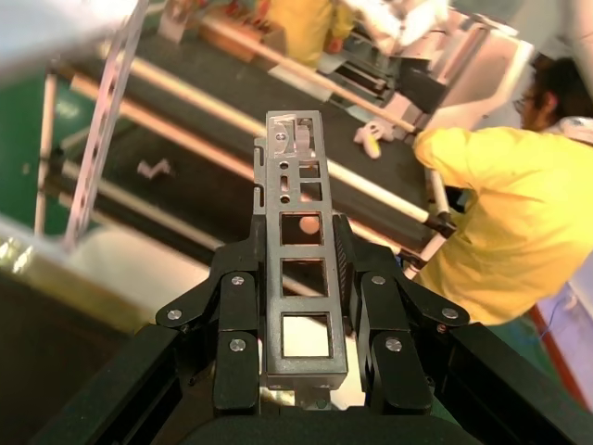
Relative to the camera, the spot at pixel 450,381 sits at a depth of 0.103 meters.
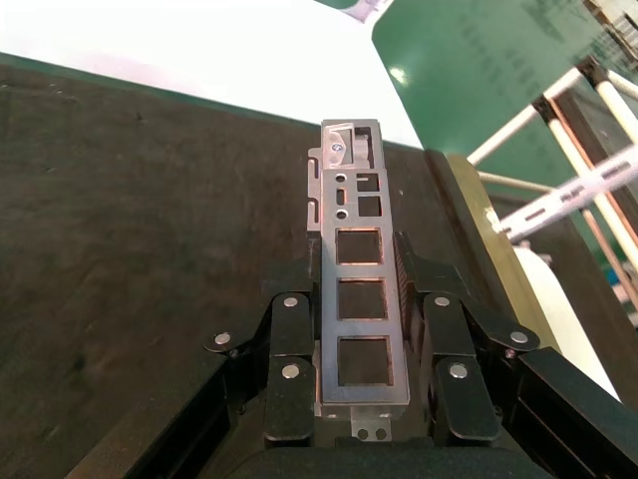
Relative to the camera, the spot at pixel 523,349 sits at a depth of 0.099 meters.
